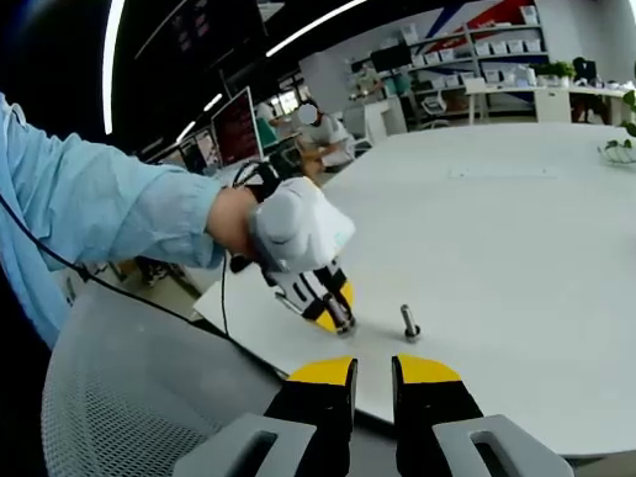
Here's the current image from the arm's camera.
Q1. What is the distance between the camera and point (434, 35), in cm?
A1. 381.0cm

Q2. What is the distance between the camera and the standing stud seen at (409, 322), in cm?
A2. 27.3cm

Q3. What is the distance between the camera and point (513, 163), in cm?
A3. 53.8cm

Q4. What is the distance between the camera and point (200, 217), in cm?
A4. 24.3cm

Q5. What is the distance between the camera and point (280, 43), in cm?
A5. 410.2cm

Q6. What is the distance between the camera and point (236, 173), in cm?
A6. 83.9cm

